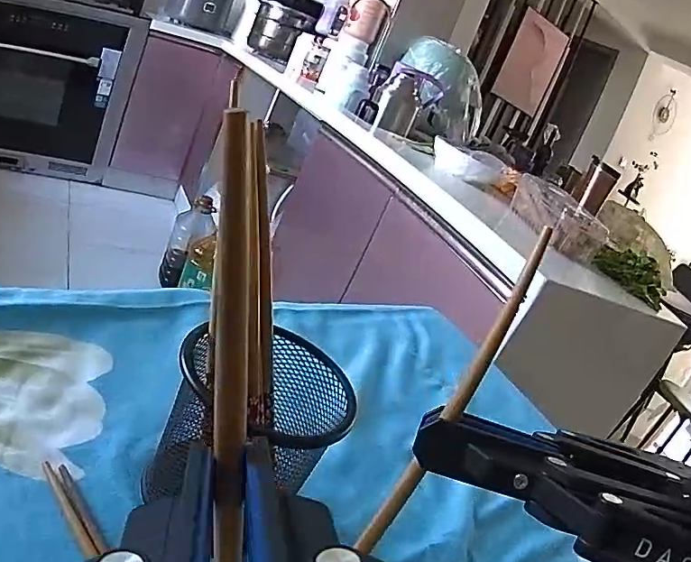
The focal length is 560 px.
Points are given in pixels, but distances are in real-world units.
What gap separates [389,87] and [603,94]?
3718mm

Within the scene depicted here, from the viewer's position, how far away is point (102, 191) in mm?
2244

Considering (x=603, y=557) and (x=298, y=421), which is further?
(x=298, y=421)

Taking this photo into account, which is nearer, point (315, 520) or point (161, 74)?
point (315, 520)

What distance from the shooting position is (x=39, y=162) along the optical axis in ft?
6.906

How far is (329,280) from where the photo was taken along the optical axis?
1280mm

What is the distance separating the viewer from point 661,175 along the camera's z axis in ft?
14.026

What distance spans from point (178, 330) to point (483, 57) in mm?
3615

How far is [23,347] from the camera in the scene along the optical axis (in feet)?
1.039

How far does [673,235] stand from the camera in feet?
13.658

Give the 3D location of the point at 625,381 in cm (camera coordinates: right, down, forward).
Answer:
(61.0, 19.7, 107.0)

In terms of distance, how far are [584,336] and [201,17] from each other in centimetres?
211.0

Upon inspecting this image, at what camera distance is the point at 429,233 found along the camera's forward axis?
3.306ft

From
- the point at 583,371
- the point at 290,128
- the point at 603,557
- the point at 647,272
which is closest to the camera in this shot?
the point at 603,557

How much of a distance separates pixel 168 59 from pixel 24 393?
2.144 m

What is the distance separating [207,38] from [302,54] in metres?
0.501

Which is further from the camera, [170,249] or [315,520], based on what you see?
[170,249]

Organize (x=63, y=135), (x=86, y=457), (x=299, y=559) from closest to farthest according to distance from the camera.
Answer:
(x=299, y=559) → (x=86, y=457) → (x=63, y=135)

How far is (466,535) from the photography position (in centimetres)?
35.7

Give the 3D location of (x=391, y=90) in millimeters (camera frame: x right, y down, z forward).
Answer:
(137, -497, 1408)

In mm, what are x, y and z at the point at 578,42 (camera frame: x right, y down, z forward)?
(1941, -1869, 3876)

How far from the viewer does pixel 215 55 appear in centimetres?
218.7

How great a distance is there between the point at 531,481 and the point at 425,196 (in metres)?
0.879
